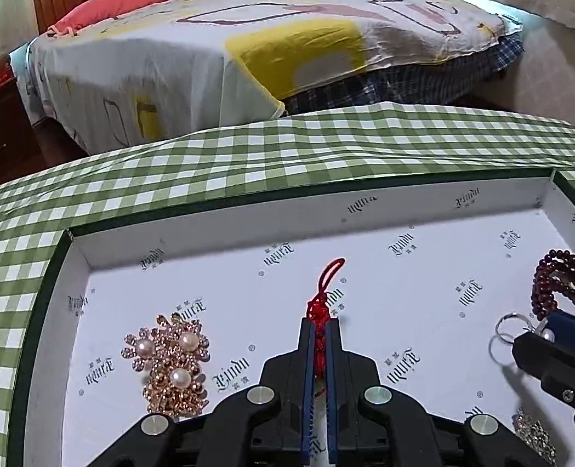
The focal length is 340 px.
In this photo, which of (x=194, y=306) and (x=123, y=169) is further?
(x=123, y=169)

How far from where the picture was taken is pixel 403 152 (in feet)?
0.974

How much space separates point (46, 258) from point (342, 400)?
0.238m

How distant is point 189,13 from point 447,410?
29.89 inches

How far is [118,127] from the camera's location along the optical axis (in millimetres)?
624

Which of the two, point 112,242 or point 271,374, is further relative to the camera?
point 112,242

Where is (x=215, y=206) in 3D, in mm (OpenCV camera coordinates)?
(-39, -15, 182)

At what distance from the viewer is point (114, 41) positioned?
0.489 metres

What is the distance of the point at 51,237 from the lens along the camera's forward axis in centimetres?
22.3

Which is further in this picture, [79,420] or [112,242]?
[112,242]

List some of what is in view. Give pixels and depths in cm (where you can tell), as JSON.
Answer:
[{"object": "bed", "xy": [266, 29], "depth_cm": 36.9}, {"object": "red knotted cord charm", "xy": [320, 309]}, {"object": "gold pearl brooch", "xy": [170, 364], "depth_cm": 13.7}, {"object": "shallow white-lined box", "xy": [46, 309], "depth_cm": 14.3}]

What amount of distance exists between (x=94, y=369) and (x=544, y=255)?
0.279 metres

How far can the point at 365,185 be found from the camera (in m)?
0.184

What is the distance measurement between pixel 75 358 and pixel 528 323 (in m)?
0.249

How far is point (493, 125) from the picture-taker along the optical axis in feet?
1.140

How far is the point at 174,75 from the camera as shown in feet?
1.283

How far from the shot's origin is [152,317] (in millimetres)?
168

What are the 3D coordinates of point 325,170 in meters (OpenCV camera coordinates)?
(0.026, -0.044, 0.233)
